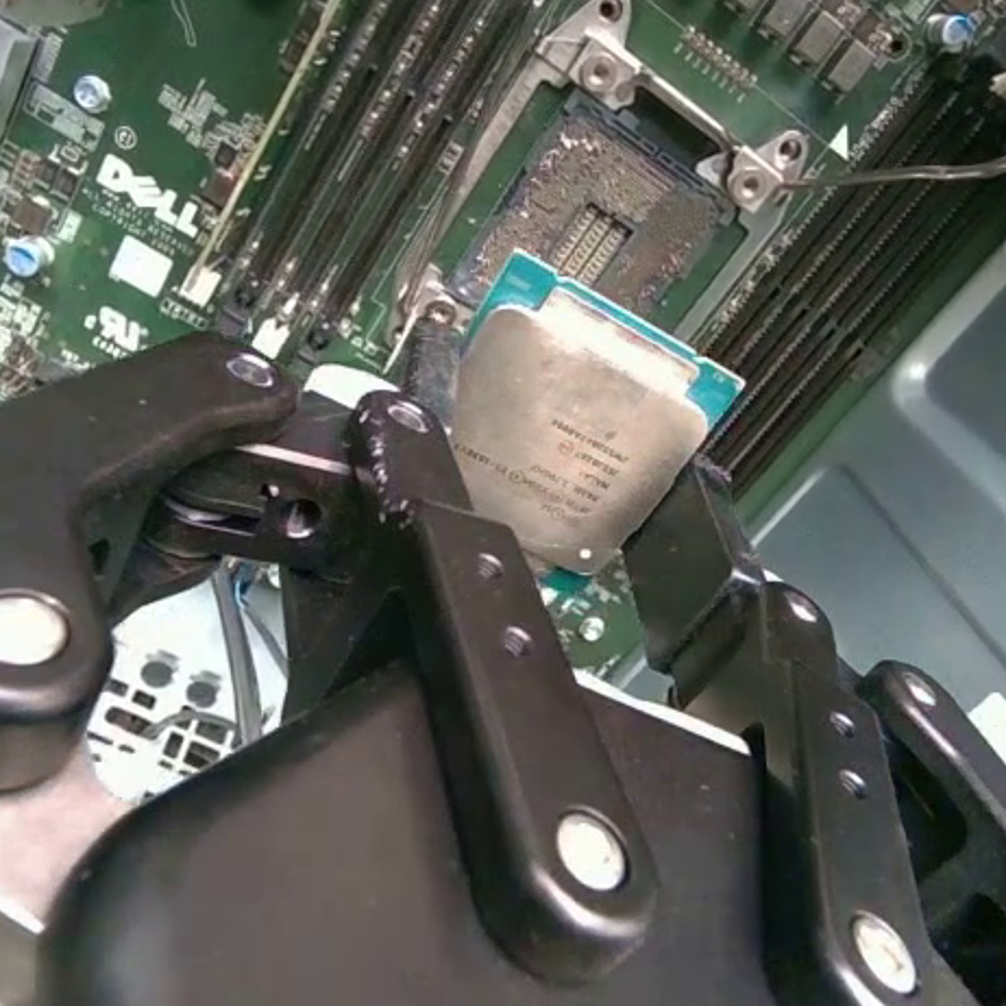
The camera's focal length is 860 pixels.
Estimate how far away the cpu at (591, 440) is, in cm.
14.8
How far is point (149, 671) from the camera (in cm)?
30.0
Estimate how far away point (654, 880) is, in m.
0.063
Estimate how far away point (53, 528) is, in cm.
6.9
